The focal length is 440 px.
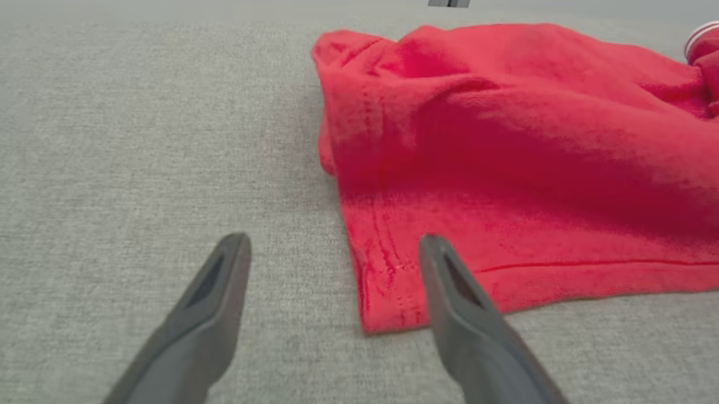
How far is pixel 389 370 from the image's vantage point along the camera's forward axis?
0.419ft

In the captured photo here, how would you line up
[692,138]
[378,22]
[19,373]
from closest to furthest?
1. [19,373]
2. [692,138]
3. [378,22]

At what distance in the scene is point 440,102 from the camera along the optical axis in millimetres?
143

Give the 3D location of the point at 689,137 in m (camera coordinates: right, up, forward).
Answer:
(0.108, 0.021, 0.144)

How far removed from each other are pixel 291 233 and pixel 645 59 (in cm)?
22.5

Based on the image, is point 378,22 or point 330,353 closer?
point 330,353

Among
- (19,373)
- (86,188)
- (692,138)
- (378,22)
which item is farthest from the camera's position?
(378,22)

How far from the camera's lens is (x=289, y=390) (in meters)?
0.12

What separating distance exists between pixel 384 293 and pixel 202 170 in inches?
3.72

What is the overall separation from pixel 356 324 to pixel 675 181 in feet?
0.38

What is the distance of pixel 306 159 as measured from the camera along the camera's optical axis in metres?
0.19

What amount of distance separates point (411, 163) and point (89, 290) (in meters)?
0.12

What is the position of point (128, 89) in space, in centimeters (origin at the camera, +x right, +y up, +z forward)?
(-11.8, 5.8, 22.3)

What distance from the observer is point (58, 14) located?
11.77 inches

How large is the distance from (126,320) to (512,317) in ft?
0.40

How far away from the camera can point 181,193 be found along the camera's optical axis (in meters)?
0.17

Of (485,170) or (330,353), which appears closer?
(330,353)

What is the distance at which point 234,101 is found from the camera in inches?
8.65

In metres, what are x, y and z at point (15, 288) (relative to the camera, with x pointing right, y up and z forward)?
(-0.111, -0.028, 0.135)

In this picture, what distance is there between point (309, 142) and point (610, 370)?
5.62 inches

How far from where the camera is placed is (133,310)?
0.438 ft

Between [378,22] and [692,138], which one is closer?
[692,138]

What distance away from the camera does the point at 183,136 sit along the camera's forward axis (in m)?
0.20
